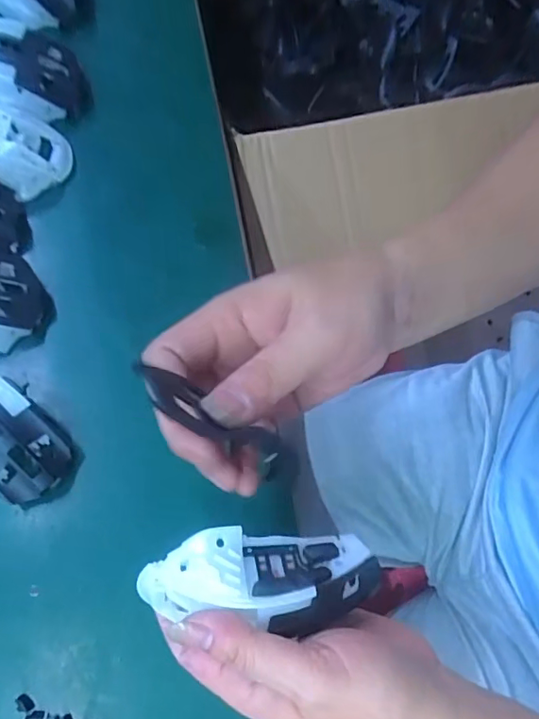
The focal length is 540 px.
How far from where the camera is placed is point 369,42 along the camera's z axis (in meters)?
0.75

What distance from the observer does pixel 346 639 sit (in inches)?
8.64

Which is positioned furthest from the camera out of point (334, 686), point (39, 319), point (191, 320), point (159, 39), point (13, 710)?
point (159, 39)

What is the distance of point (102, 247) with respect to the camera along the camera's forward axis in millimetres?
428

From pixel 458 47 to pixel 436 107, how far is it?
262mm

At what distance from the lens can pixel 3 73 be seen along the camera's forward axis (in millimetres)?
463

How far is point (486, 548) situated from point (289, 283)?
0.29 metres

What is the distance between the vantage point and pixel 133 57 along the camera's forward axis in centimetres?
51.2

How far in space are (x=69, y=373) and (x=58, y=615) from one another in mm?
170

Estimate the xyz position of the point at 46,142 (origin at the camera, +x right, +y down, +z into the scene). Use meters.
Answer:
(-0.176, -0.163, 0.461)

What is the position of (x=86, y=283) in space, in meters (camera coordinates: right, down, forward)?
(-0.139, -0.052, 0.423)

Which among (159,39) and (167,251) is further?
(159,39)

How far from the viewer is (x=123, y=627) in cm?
31.6

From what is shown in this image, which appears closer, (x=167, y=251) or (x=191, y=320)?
(x=191, y=320)

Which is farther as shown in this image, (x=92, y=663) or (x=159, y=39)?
(x=159, y=39)

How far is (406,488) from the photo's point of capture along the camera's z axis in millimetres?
430

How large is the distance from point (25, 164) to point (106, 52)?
137mm

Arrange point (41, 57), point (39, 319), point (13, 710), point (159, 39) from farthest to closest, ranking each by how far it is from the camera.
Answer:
point (159, 39)
point (41, 57)
point (39, 319)
point (13, 710)

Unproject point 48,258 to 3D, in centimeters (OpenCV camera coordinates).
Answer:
(-17.0, -7.2, 43.1)

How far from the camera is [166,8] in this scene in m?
0.54

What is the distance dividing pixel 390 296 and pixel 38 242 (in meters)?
0.29

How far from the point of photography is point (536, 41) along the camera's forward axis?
719 mm

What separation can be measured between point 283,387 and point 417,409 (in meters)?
0.24
